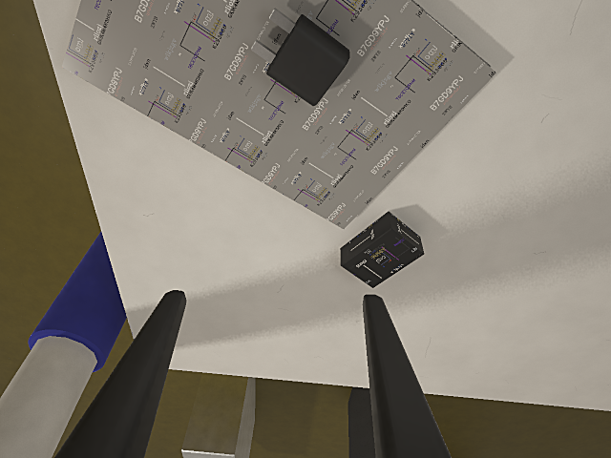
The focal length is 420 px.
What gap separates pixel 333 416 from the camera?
2.283 m

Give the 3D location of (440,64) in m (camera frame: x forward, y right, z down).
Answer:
(0.279, 0.089, -0.108)

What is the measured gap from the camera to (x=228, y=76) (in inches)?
11.50

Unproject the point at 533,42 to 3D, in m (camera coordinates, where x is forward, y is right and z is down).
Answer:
(0.281, 0.151, -0.123)

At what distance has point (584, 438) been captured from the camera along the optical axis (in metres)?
2.280

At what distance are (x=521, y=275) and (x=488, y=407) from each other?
6.734ft

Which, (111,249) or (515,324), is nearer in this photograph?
(111,249)

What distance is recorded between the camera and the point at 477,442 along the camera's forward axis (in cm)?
237.5

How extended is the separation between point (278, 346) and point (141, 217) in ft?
0.745

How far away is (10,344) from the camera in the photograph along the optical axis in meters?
2.023

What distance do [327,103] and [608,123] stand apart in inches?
8.20

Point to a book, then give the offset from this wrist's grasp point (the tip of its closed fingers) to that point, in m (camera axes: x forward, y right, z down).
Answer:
(262, 119), offset (0.162, -0.021, -0.104)

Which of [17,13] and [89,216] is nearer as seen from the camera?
[17,13]

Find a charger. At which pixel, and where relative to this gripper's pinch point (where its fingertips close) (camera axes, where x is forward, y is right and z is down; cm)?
(304, 57), offset (10.9, 1.0, -12.8)

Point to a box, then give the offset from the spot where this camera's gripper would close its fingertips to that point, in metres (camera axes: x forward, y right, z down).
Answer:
(381,250), offset (0.222, 0.077, -0.006)

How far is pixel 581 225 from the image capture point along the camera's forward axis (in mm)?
373

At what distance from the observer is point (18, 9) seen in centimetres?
106.6

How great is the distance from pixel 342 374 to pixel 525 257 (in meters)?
0.267

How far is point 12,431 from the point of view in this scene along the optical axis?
0.402 meters

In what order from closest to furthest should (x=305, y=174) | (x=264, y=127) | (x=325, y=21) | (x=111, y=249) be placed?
(x=325, y=21)
(x=264, y=127)
(x=305, y=174)
(x=111, y=249)
